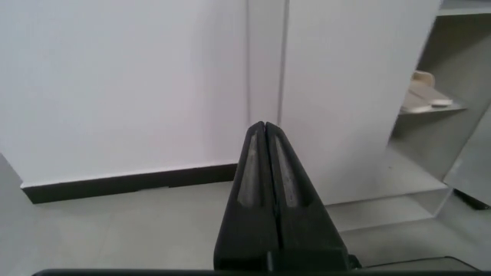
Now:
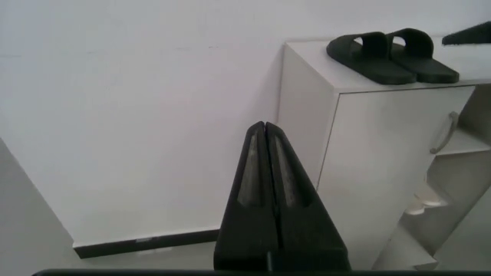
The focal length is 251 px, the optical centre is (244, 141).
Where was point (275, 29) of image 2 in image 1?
out of view
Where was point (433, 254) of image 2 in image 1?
[442, 178]
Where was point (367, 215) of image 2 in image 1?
[368, 92]
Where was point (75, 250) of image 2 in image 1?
[24, 191]
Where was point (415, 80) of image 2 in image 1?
out of view
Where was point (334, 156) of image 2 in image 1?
out of view
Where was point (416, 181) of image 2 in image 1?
[427, 37]
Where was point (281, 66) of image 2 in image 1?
out of view
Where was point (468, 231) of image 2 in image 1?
[484, 133]
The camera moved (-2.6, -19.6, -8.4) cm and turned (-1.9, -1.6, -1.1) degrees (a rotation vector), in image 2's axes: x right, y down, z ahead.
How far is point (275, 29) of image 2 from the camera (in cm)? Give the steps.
Match in image 1: out of view, so can't triangulate
Estimated depth ≈ 40.2 cm
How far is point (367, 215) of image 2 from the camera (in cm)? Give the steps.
Match in image 1: (368, 92)
Lens distortion: small
Without the rotation = (368, 92) rotated by (1.9, 1.6, 1.1) degrees = (379, 85)
Disparity in y = 85 − 215 = -130 px
Pixels from centre = 85 − 141 = -56 px
Depth = (focal length × move down − pixels from centre × move ahead) / disparity = (251 × (-19.6) − (-56) × (-8.4)) / (-130) = (-4919.6 − 470.4) / (-130) = -5390 / (-130) = 41.5 cm
